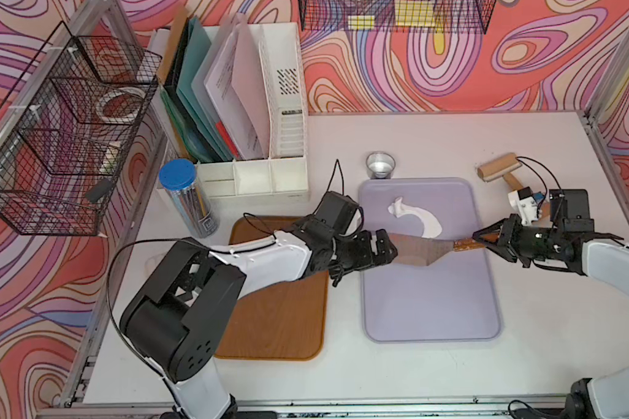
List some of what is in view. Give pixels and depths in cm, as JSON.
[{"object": "white dough piece", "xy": [428, 228], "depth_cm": 99.2}, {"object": "round metal cutter", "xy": [379, 163], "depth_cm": 111.2}, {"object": "tape roll in basket", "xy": [102, 105], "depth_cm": 87.8}, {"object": "green folder", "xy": [207, 146], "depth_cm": 97.4}, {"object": "blue lid clear jar", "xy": [191, 201], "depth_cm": 89.3}, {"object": "white paper folder", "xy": [235, 86], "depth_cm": 85.9}]
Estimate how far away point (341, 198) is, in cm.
75.2
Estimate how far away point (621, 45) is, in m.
1.089
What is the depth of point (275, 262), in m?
0.591
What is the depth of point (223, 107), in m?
0.927
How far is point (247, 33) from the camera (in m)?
1.049
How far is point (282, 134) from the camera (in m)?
1.184
